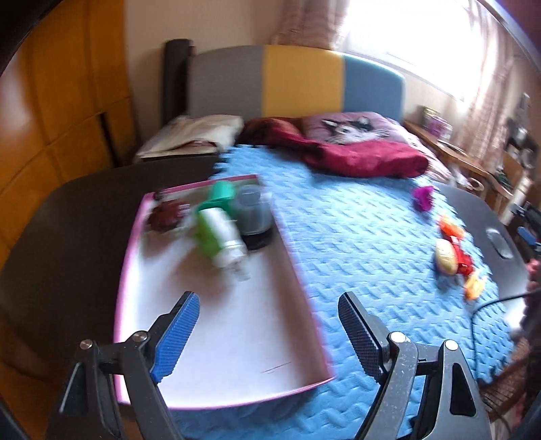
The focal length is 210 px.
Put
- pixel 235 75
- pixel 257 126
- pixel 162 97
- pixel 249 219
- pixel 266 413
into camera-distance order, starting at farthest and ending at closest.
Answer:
pixel 162 97
pixel 235 75
pixel 257 126
pixel 249 219
pixel 266 413

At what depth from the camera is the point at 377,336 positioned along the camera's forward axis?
7.1 centimetres

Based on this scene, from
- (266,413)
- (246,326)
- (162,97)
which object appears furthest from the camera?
(162,97)

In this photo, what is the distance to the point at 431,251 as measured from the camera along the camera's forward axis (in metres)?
0.268

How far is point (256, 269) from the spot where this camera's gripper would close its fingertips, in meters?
0.108

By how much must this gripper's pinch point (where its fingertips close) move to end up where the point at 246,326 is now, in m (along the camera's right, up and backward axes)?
(-0.022, -0.054, -0.061)

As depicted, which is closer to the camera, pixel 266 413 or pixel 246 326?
pixel 266 413

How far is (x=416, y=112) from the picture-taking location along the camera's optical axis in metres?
1.008

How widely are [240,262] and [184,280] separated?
7.2 cm

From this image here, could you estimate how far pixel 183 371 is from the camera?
0.154 metres

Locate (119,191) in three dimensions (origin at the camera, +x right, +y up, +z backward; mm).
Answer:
(-353, 108, -391)

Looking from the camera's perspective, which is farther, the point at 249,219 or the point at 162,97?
the point at 162,97

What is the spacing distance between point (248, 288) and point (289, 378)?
0.346ft

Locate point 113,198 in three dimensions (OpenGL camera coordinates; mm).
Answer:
(-358, 88, -374)

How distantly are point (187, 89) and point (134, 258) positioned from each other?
3.195 feet

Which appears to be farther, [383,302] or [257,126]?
[257,126]

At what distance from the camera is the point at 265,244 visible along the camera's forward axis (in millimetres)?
259

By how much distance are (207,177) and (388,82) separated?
1.060m

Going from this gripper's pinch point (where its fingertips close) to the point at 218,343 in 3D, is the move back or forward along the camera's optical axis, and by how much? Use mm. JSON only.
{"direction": "forward", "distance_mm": 47}

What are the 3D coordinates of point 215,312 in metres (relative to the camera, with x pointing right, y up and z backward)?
(-0.055, -0.078, -0.200)

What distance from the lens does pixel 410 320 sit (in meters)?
0.193

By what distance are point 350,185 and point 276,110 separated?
0.704 metres

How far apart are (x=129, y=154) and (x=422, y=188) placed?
1441mm

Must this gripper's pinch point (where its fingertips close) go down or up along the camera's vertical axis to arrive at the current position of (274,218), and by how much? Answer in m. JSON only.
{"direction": "up", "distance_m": 0.058}

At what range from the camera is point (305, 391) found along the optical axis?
0.149 metres

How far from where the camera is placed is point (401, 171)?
0.391m

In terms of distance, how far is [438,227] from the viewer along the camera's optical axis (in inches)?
12.21
